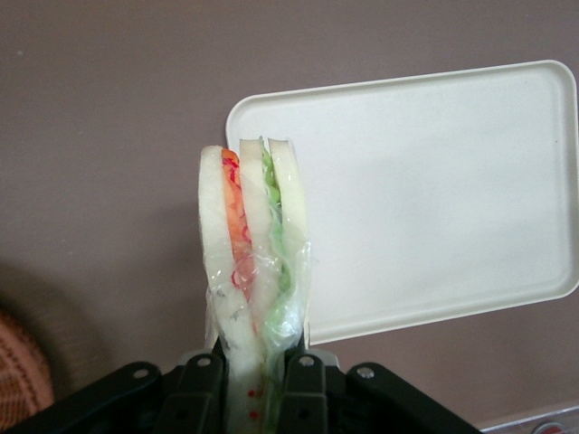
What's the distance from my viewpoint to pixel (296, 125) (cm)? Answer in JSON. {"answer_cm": 36.2}
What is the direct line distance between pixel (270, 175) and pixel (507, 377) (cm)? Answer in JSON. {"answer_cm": 41.6}
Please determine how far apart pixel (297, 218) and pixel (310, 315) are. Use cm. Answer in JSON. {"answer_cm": 24.2}
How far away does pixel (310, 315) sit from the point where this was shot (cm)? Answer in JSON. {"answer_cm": 38.3}
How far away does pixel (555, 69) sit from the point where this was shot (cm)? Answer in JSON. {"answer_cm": 38.3}
